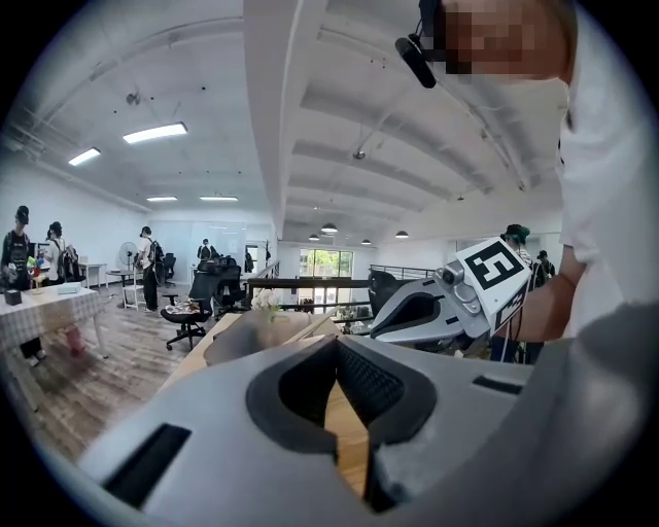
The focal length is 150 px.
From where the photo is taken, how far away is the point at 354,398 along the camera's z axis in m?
0.078

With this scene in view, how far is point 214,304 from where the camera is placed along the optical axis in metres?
2.450

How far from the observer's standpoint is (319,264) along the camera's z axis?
5.648 m

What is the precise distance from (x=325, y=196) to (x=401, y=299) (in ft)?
17.416

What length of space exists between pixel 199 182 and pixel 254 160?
2.417 m

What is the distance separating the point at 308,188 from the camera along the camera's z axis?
4.594 metres

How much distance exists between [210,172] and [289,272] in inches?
162.62

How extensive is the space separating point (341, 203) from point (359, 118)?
3.351 meters

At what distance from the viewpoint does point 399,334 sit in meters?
0.159

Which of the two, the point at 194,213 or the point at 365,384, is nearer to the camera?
the point at 365,384

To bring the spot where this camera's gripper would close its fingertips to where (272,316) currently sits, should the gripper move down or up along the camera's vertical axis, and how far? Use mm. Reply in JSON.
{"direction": "down", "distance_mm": 169}

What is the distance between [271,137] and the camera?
982 millimetres

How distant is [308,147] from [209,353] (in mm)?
3918

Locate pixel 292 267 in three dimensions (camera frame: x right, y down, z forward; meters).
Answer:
(-1.395, 0.209, 5.549)

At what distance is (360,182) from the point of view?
4351 mm

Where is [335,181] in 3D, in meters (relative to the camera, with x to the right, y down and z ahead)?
(0.117, -2.443, 4.450)

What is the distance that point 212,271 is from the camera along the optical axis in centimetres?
191.4

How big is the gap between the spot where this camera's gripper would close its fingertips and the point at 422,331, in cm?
10.1

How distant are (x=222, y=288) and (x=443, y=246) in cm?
654.6

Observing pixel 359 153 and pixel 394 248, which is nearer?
pixel 359 153

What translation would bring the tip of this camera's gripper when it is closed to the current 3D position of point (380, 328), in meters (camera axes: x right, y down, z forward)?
(0.052, 0.029, 0.067)

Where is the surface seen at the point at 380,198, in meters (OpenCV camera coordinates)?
(1.644, -2.123, 4.873)

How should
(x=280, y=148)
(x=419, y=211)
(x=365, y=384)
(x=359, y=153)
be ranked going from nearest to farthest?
(x=365, y=384) < (x=280, y=148) < (x=359, y=153) < (x=419, y=211)

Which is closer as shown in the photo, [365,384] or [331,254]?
[365,384]

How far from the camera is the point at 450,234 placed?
4.510 m

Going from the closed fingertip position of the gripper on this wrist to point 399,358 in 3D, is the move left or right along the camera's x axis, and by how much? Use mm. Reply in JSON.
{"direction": "right", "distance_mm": 25}

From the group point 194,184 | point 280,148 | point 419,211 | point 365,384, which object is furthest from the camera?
point 419,211
